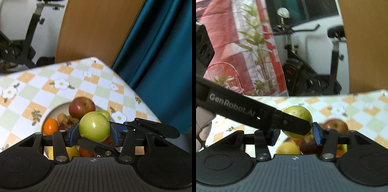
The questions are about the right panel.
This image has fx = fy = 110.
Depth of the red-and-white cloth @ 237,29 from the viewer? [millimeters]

The red-and-white cloth @ 237,29 lies at roughly 805 mm from the camera.

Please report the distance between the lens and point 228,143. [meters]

Seen from the camera, point 228,143 lies at a depth of 0.069 m.

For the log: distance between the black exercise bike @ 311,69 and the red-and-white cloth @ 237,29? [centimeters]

Measured point to point, the black exercise bike @ 311,69 and the red-and-white cloth @ 237,29 are 82.6 cm apart.

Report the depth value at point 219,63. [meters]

From the lens, point 219,63 is about 0.789 m away.

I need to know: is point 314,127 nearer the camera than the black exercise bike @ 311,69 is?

Yes.

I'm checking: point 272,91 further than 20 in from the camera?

Yes.

